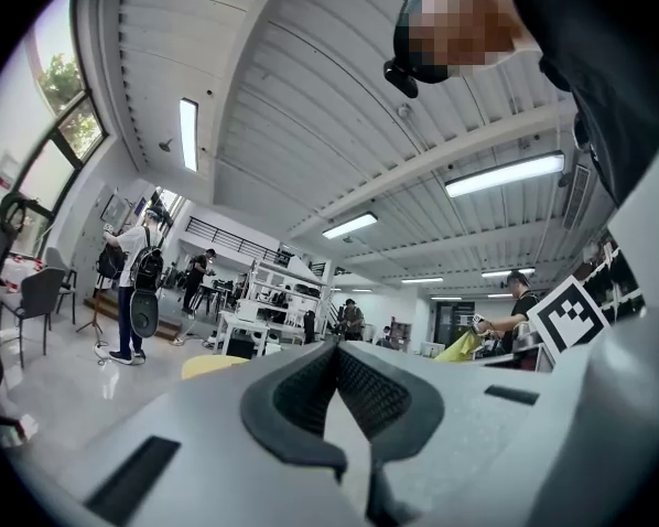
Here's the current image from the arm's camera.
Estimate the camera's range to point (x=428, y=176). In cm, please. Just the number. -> 170
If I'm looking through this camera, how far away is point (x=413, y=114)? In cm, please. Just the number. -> 108
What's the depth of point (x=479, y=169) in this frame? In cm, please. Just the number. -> 131
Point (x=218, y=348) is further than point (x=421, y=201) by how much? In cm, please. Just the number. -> 36
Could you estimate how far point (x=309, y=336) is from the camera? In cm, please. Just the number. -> 319
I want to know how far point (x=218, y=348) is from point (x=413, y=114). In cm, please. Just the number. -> 419
